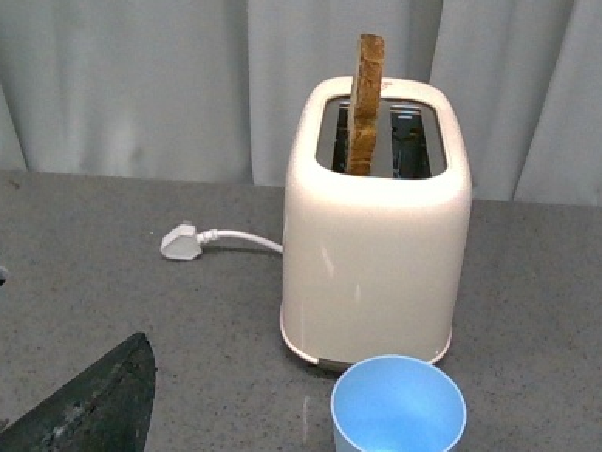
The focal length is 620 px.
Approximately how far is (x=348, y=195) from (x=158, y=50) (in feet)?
1.218

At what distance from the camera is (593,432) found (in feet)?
1.404

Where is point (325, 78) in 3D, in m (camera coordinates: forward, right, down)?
(0.662, 0.027, -0.157)

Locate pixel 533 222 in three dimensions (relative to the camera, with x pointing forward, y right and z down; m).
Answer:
(0.674, 0.260, -0.005)

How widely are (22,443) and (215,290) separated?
496 mm

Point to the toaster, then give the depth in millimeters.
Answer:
[375, 237], 402 millimeters

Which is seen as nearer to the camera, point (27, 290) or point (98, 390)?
point (98, 390)

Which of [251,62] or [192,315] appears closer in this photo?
[192,315]

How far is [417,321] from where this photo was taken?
1.440 ft

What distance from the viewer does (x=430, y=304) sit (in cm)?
43.4

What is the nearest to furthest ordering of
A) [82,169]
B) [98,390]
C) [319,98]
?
1. [98,390]
2. [319,98]
3. [82,169]

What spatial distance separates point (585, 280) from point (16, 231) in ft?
1.887

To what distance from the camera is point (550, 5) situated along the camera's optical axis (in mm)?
598

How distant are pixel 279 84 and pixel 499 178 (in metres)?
0.270

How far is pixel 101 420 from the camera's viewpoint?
0.083 metres

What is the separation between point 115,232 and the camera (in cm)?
64.9

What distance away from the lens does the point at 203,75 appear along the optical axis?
2.248 feet

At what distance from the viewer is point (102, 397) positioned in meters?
0.084
